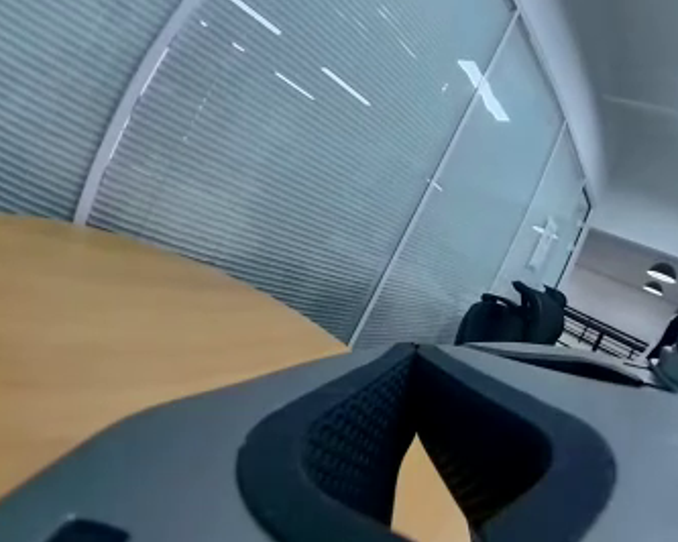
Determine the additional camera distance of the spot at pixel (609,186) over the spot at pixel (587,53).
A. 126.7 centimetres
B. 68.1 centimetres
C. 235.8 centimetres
A
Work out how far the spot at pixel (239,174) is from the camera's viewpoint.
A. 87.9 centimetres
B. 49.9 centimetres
A
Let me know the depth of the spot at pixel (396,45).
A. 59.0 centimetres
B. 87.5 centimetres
B
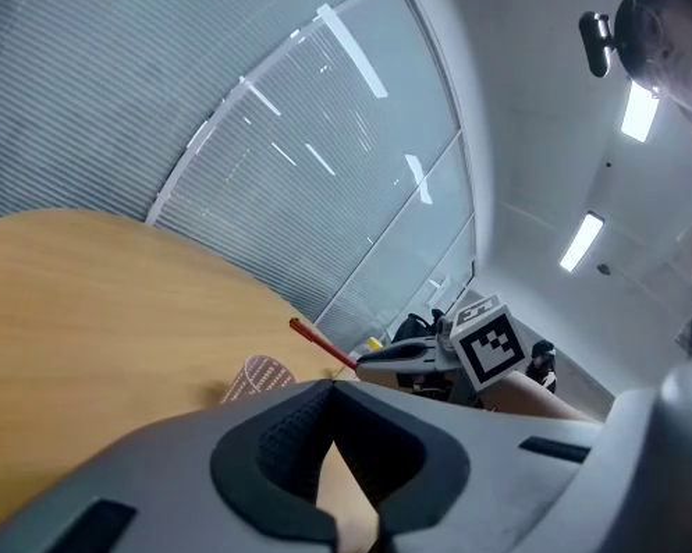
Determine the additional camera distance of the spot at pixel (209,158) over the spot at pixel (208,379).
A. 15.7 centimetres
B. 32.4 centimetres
B
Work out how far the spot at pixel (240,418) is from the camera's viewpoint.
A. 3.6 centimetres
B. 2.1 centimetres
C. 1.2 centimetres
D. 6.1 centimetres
D
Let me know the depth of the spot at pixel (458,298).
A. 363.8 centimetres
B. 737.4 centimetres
A
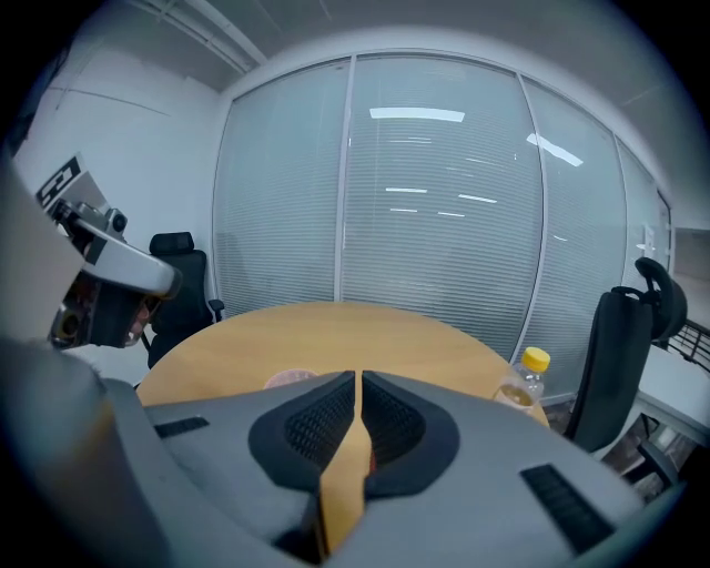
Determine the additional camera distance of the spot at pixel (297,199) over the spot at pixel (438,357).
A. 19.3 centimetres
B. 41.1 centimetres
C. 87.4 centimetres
B
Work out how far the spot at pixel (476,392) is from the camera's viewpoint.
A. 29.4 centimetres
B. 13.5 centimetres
A
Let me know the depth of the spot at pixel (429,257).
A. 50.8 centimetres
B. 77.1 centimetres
B
